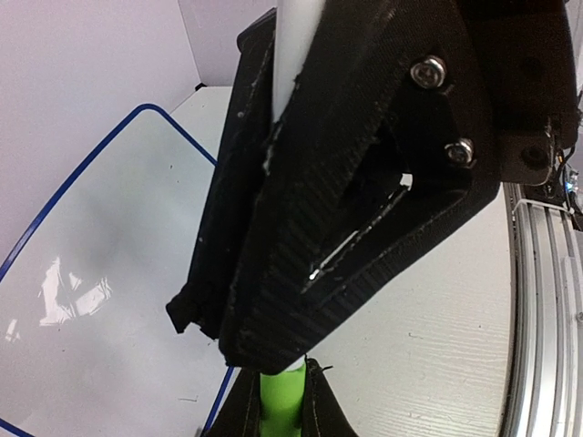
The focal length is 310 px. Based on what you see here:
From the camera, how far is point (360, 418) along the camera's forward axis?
0.765 feet

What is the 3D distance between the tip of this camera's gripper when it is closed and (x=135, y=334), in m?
0.168

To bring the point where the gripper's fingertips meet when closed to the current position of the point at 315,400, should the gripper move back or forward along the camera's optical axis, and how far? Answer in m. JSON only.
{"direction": "back", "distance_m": 0.025}

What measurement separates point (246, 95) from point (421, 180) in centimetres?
4.6

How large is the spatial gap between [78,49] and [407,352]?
0.722 metres

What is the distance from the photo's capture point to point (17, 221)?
0.428 m

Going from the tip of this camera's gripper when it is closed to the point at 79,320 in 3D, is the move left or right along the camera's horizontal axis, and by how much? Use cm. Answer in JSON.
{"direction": "left", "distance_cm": 14.9}

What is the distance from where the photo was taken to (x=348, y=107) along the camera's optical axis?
0.044m

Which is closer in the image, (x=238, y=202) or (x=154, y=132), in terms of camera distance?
(x=238, y=202)

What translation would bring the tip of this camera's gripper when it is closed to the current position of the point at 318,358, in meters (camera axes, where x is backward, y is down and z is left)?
(-0.187, 0.091, -0.034)

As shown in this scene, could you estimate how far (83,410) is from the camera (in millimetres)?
160

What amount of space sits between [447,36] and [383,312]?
300 mm

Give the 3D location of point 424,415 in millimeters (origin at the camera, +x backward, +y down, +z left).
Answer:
(-222, 185, -129)

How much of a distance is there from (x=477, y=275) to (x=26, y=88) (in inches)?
29.34

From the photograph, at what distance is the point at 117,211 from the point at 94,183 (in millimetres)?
30

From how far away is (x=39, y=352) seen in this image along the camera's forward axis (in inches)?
5.91

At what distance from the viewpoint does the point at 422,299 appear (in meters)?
0.302

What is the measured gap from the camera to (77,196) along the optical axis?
0.660ft

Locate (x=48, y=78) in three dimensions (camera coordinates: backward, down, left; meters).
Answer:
(-0.422, -0.248, 0.435)

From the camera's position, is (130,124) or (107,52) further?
(107,52)

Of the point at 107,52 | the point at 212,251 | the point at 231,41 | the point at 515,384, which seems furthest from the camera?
the point at 231,41

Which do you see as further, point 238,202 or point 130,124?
point 130,124

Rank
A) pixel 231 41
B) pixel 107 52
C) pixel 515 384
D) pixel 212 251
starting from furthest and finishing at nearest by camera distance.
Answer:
pixel 231 41, pixel 107 52, pixel 515 384, pixel 212 251

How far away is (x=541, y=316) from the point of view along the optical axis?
0.243m

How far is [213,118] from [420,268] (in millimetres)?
510

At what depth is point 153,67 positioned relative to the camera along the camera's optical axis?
0.650m

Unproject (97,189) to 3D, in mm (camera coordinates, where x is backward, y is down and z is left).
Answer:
(-214, -18, 146)
